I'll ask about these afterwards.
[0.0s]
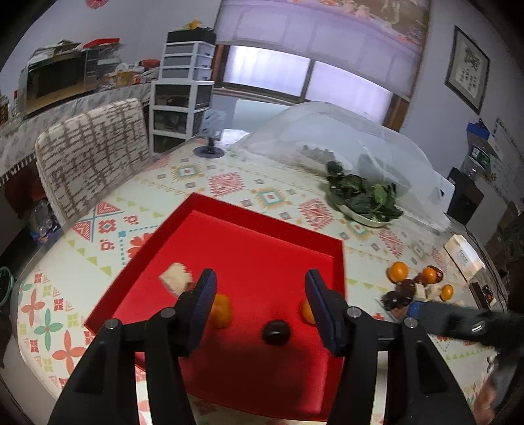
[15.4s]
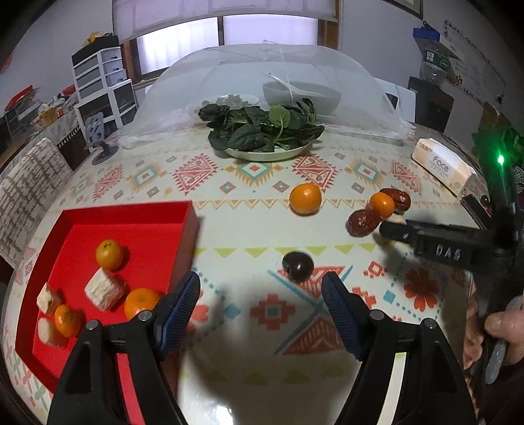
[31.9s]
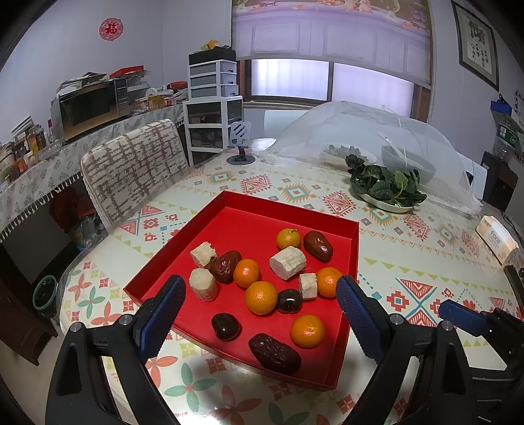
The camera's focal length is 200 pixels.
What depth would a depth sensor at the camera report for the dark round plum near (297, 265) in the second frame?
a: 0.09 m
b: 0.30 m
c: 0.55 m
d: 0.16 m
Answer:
d
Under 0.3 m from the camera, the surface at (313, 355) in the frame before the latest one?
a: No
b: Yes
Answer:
b
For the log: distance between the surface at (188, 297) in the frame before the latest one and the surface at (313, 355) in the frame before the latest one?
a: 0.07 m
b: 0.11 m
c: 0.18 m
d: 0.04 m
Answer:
b
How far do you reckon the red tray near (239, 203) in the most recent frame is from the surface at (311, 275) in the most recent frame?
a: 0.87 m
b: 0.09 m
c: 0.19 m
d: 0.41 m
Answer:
c
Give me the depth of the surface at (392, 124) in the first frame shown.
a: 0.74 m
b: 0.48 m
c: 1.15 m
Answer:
c
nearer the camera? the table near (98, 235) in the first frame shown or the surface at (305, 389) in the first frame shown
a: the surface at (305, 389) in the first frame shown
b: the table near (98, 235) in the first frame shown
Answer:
a
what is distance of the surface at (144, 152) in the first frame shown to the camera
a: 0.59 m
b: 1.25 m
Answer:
a
